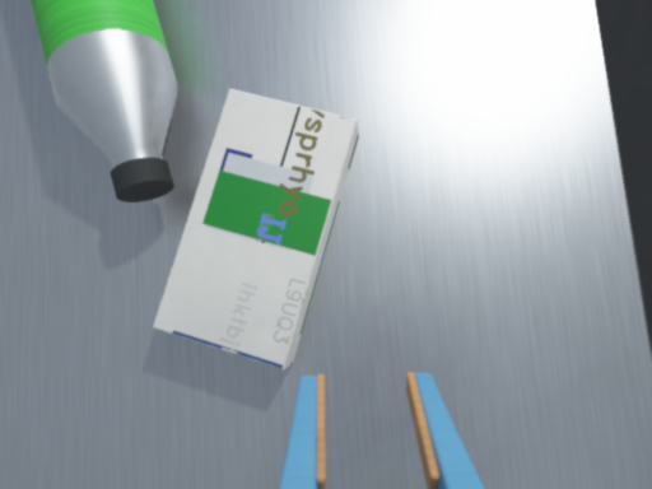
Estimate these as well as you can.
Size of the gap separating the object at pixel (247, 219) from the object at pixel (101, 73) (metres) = 0.013 m
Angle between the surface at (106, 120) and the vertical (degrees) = 62°
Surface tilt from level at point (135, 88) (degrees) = 47°
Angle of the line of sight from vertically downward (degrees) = 9°
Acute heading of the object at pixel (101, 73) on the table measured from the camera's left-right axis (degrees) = 72°
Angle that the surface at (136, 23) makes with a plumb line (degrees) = 34°
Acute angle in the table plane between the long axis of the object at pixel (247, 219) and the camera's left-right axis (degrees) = 74°
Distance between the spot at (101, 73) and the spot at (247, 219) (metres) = 0.101 m
